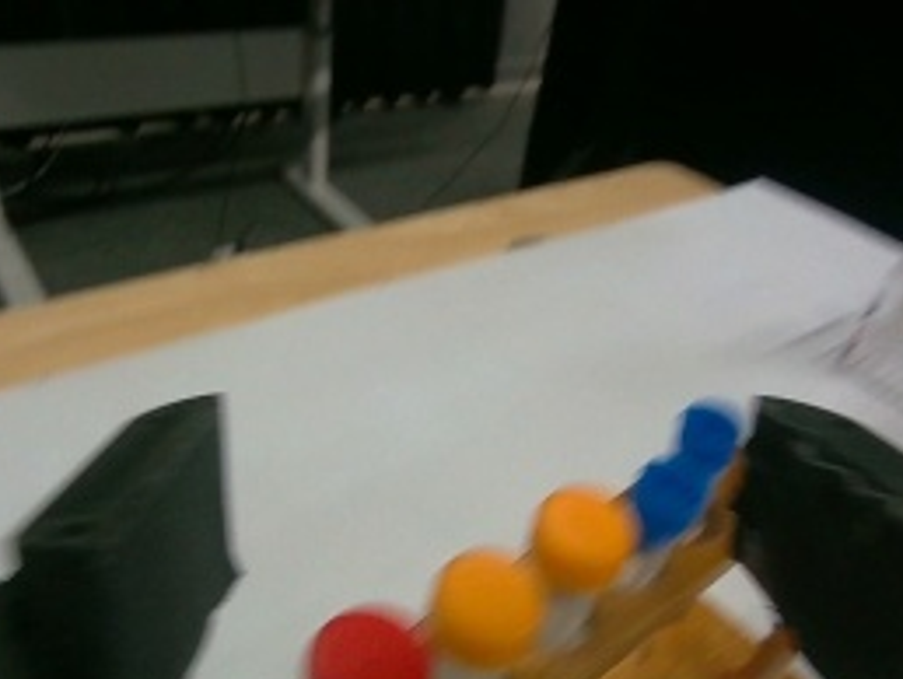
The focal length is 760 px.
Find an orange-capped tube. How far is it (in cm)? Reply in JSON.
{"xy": [488, 610], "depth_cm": 13.9}
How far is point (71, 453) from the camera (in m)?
0.33
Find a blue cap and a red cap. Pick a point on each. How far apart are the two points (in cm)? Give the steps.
Blue cap: pixel (666, 495), depth: about 17.4 cm
Red cap: pixel (369, 656), depth: about 12.6 cm
Offset across the image: about 6.9 cm
Depth offset = 17.4 - 12.6 = 4.8 cm
Total distance = sqrt(offset across the image^2 + depth offset^2) = sqrt(6.9^2 + 4.8^2) = 8.4 cm
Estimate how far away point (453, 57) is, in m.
2.46
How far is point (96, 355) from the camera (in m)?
0.41
